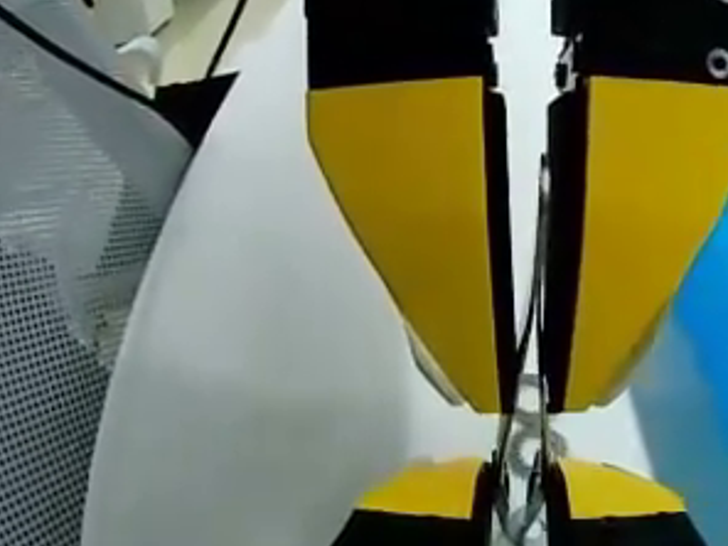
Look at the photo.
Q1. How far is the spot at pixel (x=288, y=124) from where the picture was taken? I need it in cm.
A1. 31.6 cm from the camera.

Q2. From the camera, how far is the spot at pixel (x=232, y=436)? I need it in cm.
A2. Maybe 17.7 cm.

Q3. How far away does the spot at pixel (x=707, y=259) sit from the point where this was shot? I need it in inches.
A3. Maybe 5.4 in.

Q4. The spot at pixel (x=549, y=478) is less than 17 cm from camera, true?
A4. Yep

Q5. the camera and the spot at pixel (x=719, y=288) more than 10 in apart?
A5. Nope

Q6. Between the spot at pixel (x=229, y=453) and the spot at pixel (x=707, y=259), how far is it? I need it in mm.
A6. About 174 mm.

